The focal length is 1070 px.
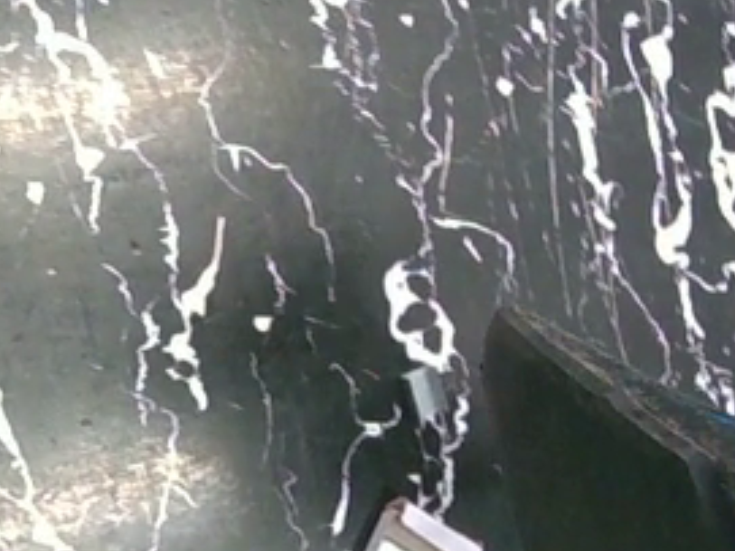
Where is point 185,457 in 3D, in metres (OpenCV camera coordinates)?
(-0.061, 0.060, 0.353)

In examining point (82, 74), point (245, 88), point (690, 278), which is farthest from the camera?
point (690, 278)

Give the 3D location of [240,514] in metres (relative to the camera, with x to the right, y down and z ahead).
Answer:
(-0.044, 0.081, 0.363)

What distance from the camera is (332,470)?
38.2 centimetres

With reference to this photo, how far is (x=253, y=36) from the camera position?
0.366 m

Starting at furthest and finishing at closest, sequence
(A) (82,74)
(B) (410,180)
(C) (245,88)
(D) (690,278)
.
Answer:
(D) (690,278)
(B) (410,180)
(C) (245,88)
(A) (82,74)

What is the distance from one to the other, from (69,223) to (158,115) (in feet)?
0.158

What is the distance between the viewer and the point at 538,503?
0.134 m

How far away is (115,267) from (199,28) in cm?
8.7

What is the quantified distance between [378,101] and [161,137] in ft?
0.282

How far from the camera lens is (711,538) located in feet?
0.308

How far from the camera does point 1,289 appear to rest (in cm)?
32.1

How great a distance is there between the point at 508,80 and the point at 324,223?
0.100 m

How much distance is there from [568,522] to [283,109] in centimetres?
26.6

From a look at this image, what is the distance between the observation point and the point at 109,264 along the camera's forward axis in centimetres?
34.0

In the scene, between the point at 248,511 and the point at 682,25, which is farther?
the point at 682,25

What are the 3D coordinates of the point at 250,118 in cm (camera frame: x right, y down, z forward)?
(-4.1, -5.5, 36.6)

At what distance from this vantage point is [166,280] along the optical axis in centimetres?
35.0

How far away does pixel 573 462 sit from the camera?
0.404 feet

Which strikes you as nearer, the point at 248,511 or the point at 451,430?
the point at 248,511

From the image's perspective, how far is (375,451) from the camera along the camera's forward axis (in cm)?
39.1

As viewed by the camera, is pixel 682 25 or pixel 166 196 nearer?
pixel 166 196

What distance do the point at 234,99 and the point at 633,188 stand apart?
0.179 m
